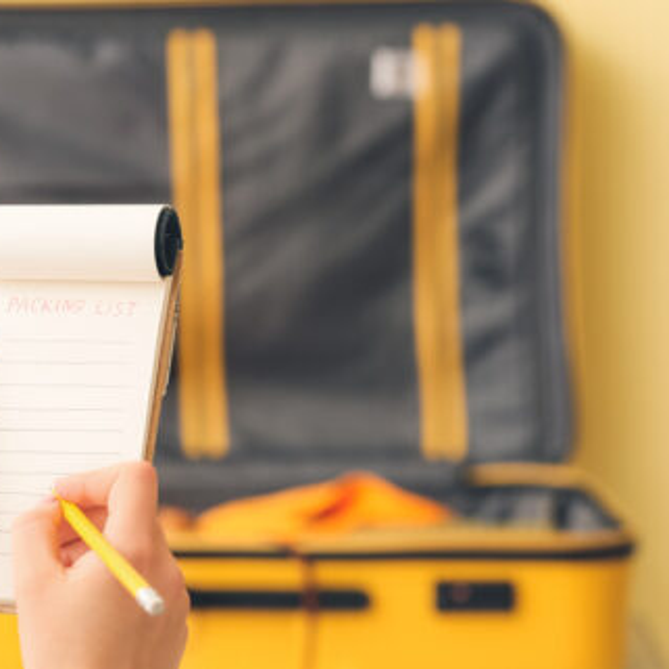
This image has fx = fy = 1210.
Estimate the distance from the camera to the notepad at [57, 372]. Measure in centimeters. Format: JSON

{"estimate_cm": 55.3}

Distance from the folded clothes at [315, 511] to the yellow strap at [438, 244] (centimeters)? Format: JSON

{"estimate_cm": 22.2}

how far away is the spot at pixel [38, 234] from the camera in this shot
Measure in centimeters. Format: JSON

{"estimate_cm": 55.8}

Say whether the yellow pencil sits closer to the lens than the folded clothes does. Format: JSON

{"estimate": true}

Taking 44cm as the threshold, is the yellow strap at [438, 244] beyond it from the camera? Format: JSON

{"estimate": true}

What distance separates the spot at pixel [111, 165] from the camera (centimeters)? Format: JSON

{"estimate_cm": 91.4}

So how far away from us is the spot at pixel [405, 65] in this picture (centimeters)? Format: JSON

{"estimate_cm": 89.7}

